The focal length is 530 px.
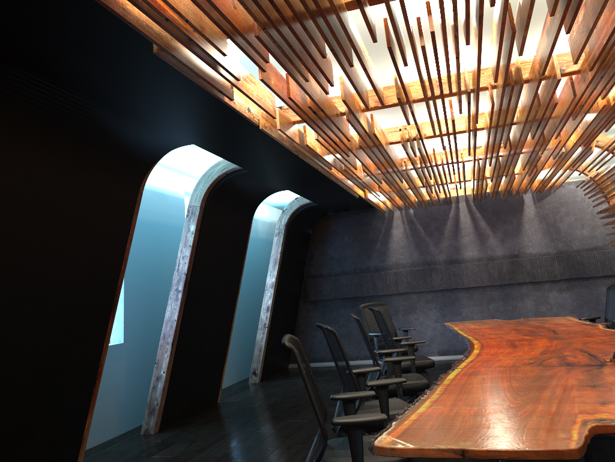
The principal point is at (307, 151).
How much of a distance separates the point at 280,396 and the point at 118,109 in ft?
18.0

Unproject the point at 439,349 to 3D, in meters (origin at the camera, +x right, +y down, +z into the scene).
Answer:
(2.55, 3.80, 10.13)

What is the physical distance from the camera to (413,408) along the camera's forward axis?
2830 millimetres

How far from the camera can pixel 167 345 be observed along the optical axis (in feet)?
21.2

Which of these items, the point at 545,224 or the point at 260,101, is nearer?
the point at 260,101

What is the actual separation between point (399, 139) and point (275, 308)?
4.97m

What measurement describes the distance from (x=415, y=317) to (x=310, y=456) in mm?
7739

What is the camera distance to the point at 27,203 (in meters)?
4.14

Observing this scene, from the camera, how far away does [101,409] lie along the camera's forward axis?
617 cm

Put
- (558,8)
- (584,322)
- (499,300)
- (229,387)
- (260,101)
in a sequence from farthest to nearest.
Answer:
(499,300) → (229,387) → (584,322) → (260,101) → (558,8)

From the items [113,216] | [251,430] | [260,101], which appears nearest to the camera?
[260,101]

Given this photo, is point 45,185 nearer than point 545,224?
Yes

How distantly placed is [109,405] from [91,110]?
398cm

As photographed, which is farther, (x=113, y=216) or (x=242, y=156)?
(x=242, y=156)

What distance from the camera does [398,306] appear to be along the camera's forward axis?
10.5 meters

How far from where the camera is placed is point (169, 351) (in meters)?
6.44

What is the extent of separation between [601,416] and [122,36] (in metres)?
3.18

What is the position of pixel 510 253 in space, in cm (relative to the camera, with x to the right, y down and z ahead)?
(392, 196, 1015)

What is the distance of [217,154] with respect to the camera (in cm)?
588

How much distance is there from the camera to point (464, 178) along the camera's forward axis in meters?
7.98

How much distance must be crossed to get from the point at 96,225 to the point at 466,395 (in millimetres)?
3520

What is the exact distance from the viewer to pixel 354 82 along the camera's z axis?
12.7 feet

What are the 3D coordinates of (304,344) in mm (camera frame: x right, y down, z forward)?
(-68, 3988, 10895)
